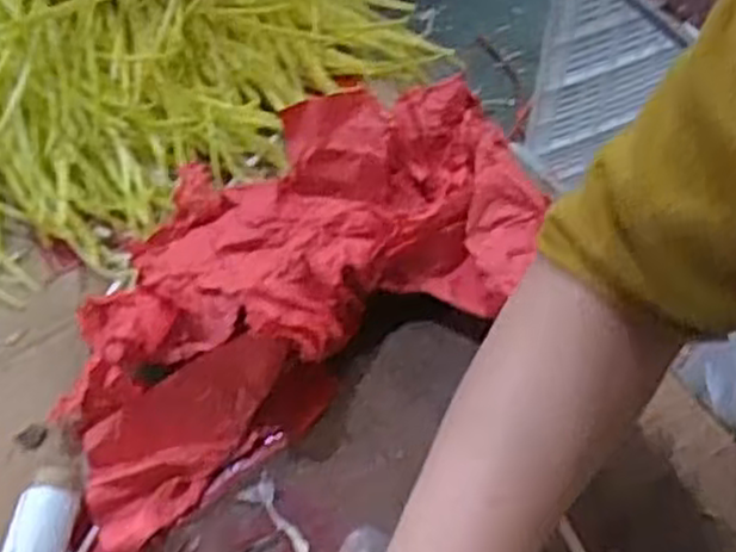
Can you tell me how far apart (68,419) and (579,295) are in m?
0.270

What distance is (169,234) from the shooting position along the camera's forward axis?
517 mm

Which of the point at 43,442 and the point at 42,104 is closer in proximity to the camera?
the point at 43,442

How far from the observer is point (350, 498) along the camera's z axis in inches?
17.74

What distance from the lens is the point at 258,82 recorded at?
602mm

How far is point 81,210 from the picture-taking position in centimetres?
54.4

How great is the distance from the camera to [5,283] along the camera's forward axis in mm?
539

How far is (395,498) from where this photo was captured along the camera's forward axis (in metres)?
0.450

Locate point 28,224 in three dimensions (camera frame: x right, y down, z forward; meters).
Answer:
(-0.206, -0.031, 0.555)

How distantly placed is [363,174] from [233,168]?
92 mm

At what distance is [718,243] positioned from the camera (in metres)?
0.317

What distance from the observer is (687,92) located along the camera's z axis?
0.316m

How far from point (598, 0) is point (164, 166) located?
81.3cm

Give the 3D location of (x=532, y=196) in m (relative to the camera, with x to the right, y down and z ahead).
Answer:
(0.091, -0.044, 0.505)

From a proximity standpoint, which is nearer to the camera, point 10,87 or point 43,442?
point 43,442

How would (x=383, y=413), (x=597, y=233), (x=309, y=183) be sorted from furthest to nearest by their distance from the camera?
(x=309, y=183) → (x=383, y=413) → (x=597, y=233)

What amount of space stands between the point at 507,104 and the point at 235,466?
146.7 cm

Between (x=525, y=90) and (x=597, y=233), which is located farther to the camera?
(x=525, y=90)

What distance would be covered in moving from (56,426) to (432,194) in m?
0.245

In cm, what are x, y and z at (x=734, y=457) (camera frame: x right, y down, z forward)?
(18.0, 8.9, 44.6)

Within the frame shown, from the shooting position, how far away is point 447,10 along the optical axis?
2014mm

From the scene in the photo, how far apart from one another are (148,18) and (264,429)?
29.6 centimetres

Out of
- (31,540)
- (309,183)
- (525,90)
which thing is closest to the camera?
(31,540)
